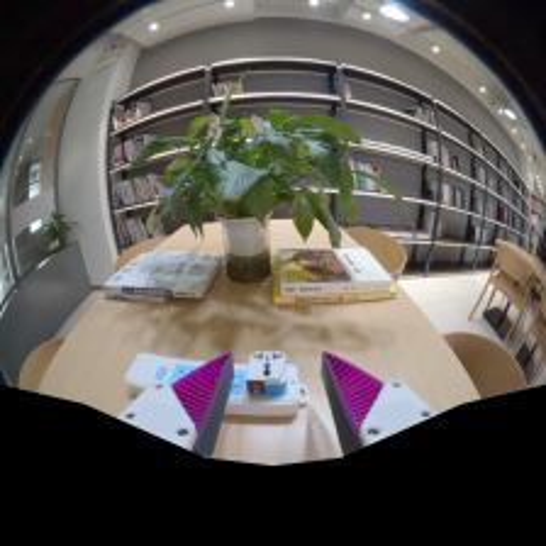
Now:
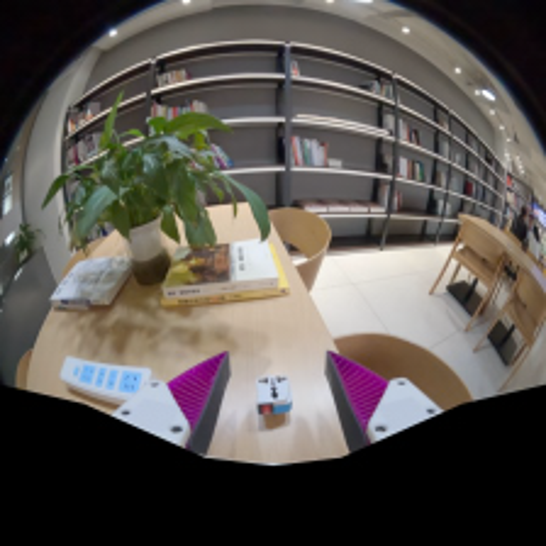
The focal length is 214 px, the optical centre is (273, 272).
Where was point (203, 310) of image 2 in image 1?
[323, 309]
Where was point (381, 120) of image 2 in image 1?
[425, 146]
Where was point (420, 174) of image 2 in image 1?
[460, 201]
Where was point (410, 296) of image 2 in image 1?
[452, 321]
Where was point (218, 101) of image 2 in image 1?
hidden
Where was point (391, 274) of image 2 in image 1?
[435, 300]
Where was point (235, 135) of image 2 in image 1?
hidden
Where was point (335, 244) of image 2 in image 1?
hidden
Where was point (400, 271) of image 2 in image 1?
[443, 298]
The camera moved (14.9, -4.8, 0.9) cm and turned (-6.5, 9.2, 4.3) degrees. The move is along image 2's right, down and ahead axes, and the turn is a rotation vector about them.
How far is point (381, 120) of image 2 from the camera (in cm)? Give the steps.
In image 1: (425, 146)
Lens distortion: too large to triangulate
Depth by eye ≈ 157.4 cm
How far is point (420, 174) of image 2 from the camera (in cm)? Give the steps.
In image 1: (460, 201)
Lens distortion: too large to triangulate
Depth by eye ≈ 184.2 cm
